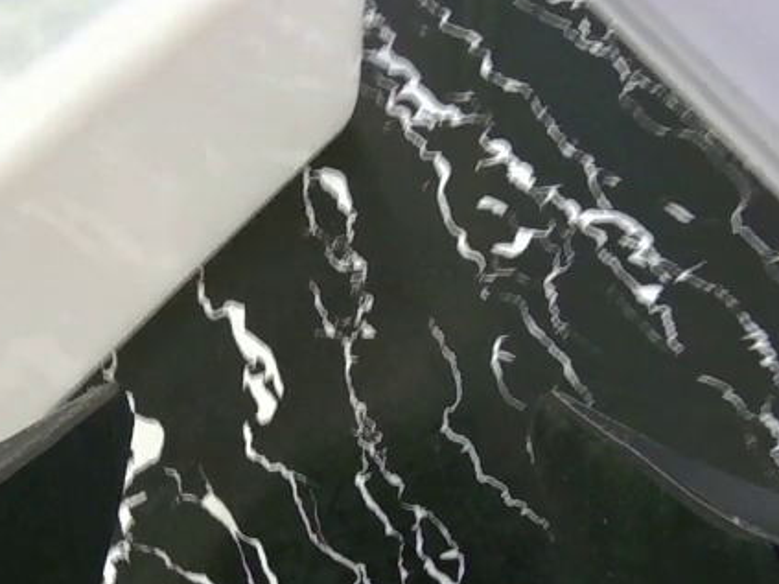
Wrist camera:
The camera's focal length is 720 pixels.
What advance is still needed to bring the fingertips level with the large translucent white plastic bin seen at (26, 83) (cm)?
6.5 cm
For alignment with the large translucent white plastic bin seen at (26, 83), is a left correction of the hand required?
yes
